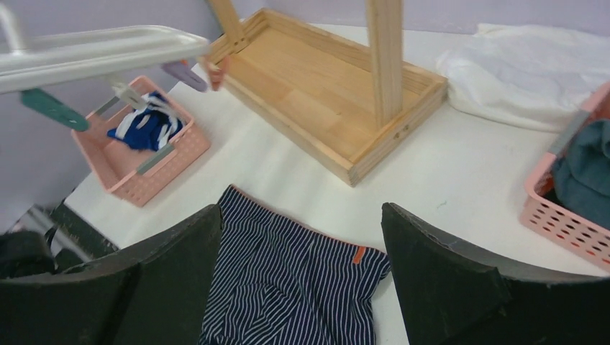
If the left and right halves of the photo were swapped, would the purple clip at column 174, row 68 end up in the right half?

Yes

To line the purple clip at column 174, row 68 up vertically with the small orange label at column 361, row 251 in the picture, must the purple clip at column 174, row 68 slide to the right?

Yes

